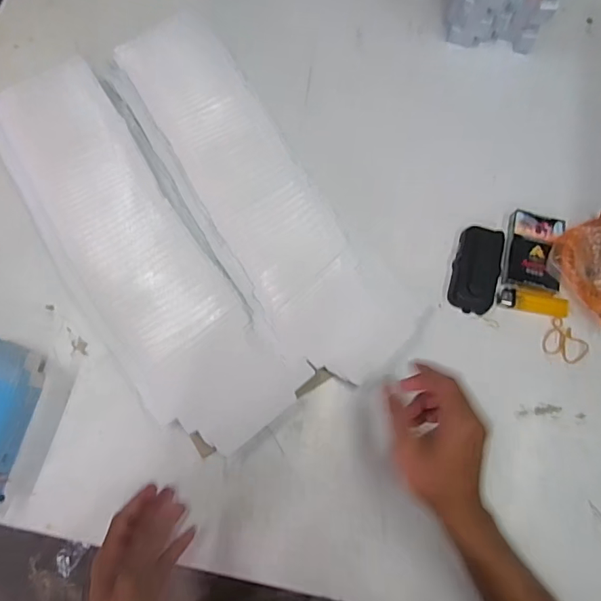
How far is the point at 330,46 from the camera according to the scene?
0.643 m

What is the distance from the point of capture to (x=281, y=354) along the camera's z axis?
508 mm

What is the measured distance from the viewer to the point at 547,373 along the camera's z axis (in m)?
0.530

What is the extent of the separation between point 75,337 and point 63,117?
283 mm

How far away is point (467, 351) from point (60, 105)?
0.588 m

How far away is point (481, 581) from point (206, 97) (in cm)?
59.9

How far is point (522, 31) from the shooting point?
0.643 metres

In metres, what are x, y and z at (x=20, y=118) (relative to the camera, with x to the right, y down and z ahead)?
(-0.353, -0.229, 0.566)

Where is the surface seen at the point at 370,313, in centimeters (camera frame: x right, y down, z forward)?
(8.0, 1.5, 52.6)

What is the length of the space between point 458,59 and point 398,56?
0.086 metres

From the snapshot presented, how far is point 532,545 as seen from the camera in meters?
0.475

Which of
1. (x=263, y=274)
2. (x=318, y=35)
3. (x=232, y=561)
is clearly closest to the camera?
(x=232, y=561)

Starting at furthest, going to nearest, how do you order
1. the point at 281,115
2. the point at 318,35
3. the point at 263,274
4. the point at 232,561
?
the point at 318,35 → the point at 281,115 → the point at 263,274 → the point at 232,561

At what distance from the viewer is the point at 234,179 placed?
1.819 feet

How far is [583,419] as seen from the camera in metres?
0.513

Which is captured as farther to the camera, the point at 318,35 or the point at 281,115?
the point at 318,35

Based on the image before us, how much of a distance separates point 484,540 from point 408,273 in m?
0.287

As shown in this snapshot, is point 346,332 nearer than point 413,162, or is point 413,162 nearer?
point 346,332

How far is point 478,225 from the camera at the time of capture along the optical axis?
0.574m

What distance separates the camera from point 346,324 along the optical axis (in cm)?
51.8

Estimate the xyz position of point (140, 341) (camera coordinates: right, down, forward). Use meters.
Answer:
(-0.182, 0.046, 0.509)

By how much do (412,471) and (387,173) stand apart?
1.168 feet
